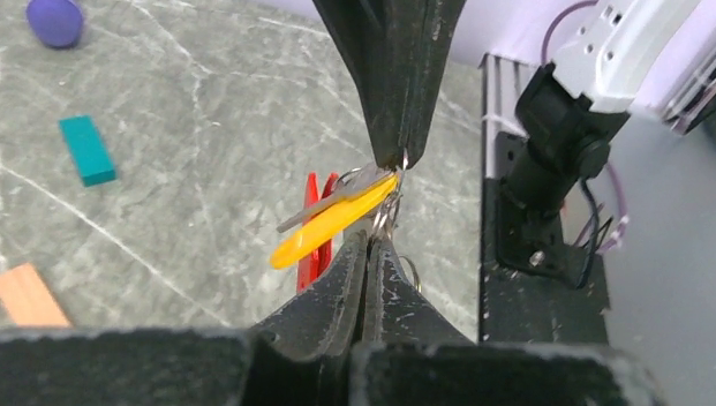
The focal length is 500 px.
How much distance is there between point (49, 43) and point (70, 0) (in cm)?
4.9

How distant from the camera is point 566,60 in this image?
1.294 ft

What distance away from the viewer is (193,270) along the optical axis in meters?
0.397

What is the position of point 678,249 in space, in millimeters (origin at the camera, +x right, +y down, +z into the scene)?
(351, 51, 519)

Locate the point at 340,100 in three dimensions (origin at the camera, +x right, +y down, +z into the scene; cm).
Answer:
(-1.9, -11.8, 57.6)

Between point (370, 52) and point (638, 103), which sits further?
point (638, 103)

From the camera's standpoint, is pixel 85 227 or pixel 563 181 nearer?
pixel 85 227

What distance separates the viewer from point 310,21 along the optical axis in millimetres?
684

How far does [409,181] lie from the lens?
51.1cm

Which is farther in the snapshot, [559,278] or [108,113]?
[108,113]

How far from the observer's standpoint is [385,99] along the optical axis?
0.136 metres

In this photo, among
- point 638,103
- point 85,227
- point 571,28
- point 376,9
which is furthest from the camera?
point 638,103

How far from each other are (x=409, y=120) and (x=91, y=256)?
335 millimetres

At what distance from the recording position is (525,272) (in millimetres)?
454

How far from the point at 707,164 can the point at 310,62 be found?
55.4cm

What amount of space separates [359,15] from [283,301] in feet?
0.912

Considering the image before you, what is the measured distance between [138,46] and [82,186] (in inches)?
8.46

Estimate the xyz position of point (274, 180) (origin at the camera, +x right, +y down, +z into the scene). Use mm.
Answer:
(-77, -21, 476)

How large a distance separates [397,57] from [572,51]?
320 millimetres

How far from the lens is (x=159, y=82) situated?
534mm

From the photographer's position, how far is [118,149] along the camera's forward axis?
0.462m

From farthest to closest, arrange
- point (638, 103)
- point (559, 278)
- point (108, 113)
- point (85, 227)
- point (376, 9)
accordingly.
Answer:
point (638, 103) > point (108, 113) > point (559, 278) > point (85, 227) > point (376, 9)

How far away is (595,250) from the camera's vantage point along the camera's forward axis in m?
0.479
